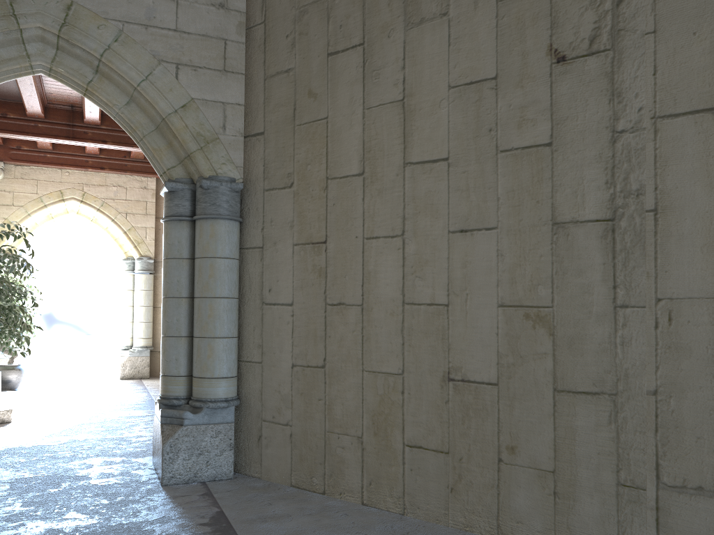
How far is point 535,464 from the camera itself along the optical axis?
258 cm

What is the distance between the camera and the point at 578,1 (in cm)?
252

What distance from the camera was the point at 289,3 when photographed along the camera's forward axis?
3.57 m

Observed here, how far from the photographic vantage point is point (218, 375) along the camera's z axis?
3.56 m

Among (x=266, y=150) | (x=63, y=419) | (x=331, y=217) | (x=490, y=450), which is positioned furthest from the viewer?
(x=63, y=419)

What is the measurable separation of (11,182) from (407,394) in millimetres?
7509

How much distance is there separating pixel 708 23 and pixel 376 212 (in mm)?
1580

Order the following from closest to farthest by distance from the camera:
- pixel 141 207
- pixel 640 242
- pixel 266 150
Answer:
1. pixel 640 242
2. pixel 266 150
3. pixel 141 207

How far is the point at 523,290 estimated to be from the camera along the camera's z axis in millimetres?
2633

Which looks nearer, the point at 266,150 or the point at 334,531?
the point at 334,531

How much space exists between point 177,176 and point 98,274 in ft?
24.7

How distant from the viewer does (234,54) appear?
12.1 ft

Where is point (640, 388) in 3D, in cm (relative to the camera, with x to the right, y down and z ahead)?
(107, 35, 233)

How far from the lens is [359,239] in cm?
320

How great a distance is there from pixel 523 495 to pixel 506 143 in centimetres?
151

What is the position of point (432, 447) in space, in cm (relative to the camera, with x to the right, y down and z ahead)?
(35, 71, 289)

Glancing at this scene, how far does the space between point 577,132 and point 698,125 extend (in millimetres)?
438

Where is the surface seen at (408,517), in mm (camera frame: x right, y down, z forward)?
(248, 1057, 2943)

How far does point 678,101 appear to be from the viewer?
2279 mm

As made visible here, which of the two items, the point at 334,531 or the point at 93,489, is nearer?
the point at 334,531

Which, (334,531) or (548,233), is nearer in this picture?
(548,233)

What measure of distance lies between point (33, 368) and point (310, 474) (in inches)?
345

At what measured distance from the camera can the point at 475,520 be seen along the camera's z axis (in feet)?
8.99
